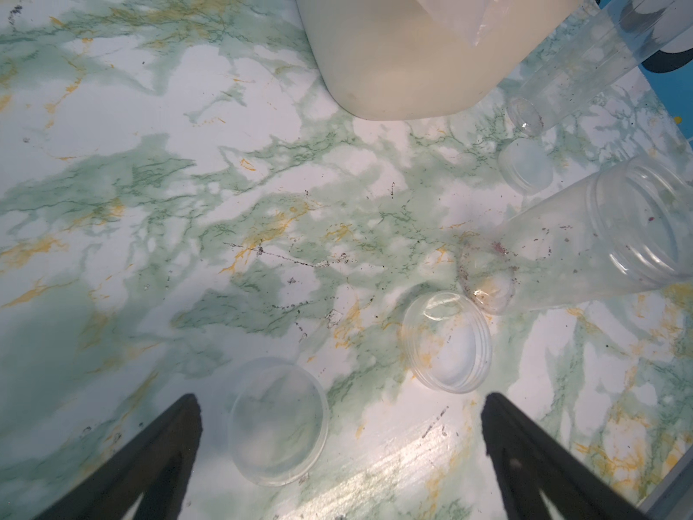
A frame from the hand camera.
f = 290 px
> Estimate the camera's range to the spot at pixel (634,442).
26.3 centimetres
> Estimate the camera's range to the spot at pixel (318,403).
18.4 centimetres
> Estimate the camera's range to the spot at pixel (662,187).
15.9 centimetres
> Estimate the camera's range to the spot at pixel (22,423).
13.6 centimetres
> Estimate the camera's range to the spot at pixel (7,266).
14.7 centimetres
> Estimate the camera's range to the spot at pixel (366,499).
18.0 centimetres
